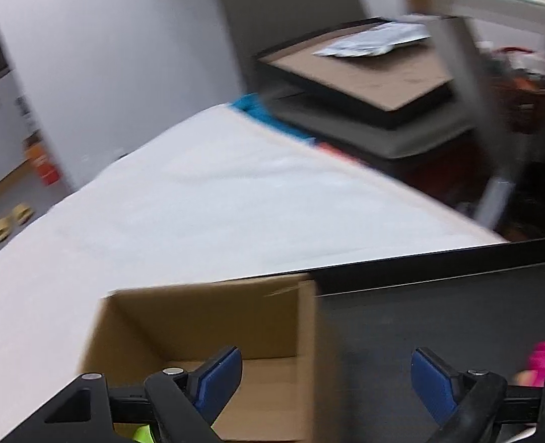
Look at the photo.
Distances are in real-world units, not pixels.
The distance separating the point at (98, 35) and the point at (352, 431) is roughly 1.591 metres.
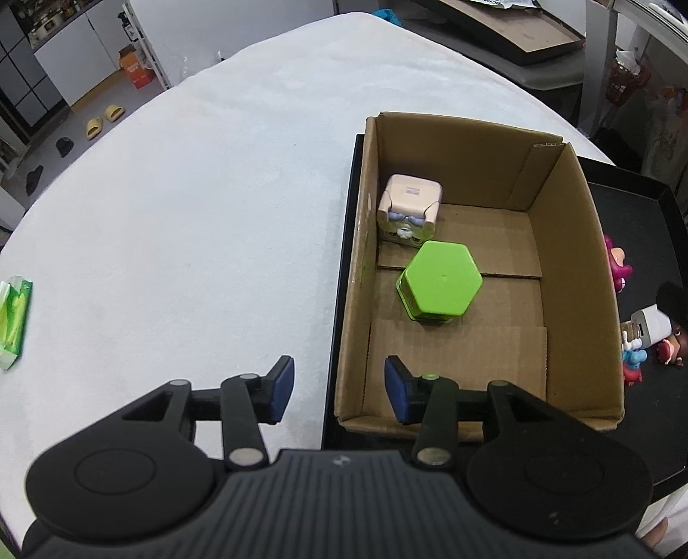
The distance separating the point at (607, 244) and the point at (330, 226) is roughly 0.264 metres.
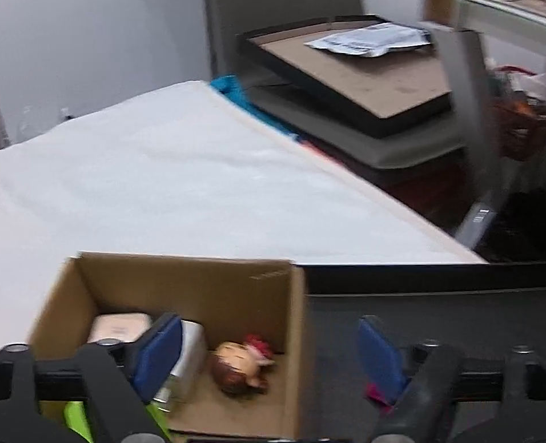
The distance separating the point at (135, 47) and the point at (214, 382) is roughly 1.543 metres.
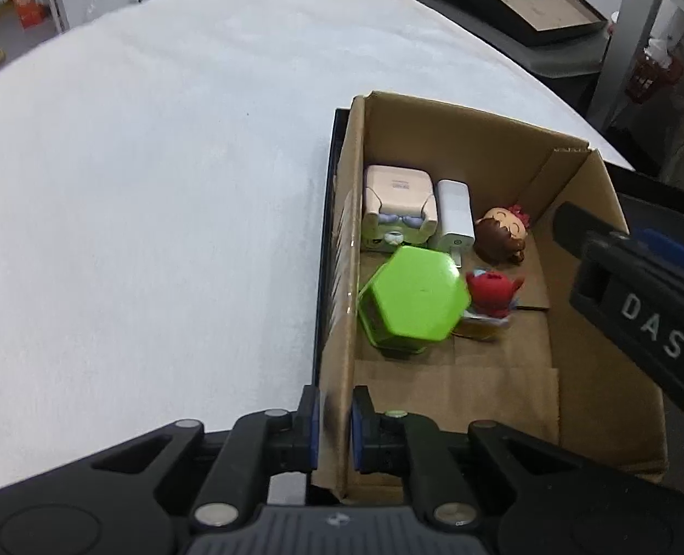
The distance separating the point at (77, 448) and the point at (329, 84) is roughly 0.365 metres.
